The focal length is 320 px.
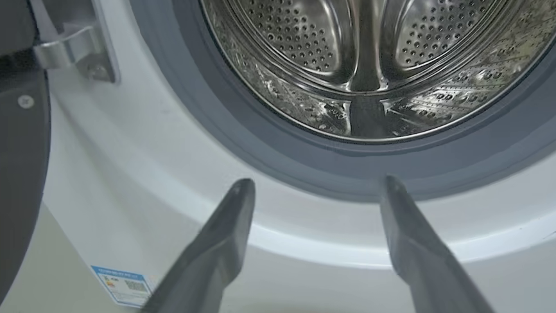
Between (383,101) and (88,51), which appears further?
(383,101)

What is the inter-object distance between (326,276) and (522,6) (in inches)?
20.35

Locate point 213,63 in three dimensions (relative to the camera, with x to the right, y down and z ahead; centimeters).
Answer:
(-5.6, -8.2, 29.5)

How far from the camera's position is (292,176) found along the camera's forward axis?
291 millimetres

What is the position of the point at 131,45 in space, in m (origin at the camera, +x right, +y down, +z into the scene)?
(-0.102, -0.078, 0.241)

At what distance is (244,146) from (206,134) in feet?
0.109

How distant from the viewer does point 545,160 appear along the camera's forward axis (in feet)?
0.755

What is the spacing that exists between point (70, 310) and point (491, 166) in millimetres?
619

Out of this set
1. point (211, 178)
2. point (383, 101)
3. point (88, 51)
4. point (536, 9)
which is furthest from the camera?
point (383, 101)

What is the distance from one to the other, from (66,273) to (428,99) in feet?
2.296

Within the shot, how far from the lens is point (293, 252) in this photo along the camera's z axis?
0.338 m

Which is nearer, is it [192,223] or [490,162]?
[490,162]

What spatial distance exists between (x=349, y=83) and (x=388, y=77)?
77mm

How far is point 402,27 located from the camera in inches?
21.70

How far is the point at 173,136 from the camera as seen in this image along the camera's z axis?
0.288m

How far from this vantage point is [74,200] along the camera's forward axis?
0.340 metres

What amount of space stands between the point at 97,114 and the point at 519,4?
0.605 meters

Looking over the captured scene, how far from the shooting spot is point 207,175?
0.311m

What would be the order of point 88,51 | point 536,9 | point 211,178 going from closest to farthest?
point 88,51 < point 211,178 < point 536,9

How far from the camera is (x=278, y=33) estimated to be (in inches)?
24.05

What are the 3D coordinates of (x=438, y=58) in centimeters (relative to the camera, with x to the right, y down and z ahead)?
(30.2, -18.7, 56.8)

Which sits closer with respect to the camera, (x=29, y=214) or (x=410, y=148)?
(x=29, y=214)

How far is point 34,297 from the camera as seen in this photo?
1.768 ft
